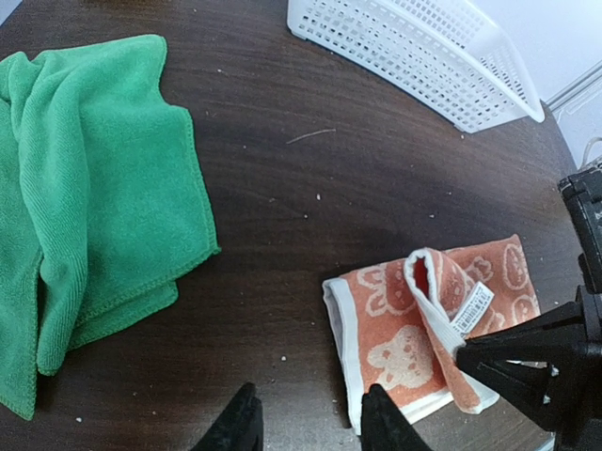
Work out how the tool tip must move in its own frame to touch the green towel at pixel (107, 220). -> left by 13.2 cm / up by 2.3 cm / forward by 10.0 cm
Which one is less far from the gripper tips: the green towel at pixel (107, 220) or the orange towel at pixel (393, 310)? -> orange towel
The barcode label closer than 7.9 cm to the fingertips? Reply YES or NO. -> NO
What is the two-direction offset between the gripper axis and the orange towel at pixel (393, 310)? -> right by 6.0 cm / down by 5.6 cm
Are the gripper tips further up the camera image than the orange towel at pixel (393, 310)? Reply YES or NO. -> NO
